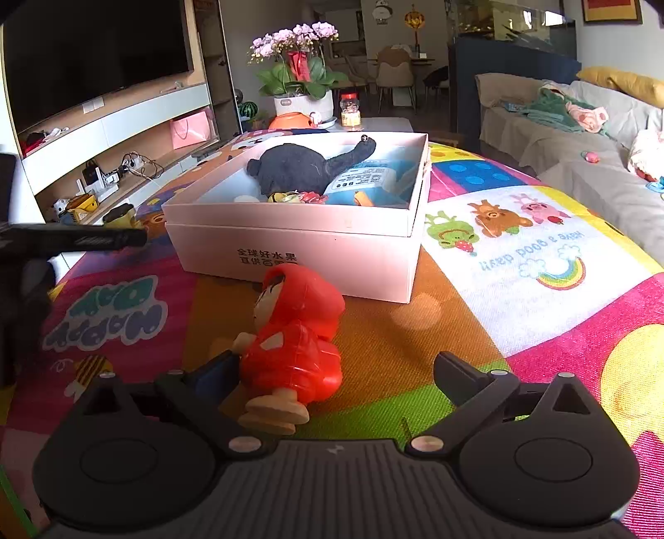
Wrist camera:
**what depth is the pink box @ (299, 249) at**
approx. 19.6 centimeters

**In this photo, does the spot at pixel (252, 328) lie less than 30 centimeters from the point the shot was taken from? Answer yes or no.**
yes

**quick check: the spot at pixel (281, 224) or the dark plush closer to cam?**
the spot at pixel (281, 224)

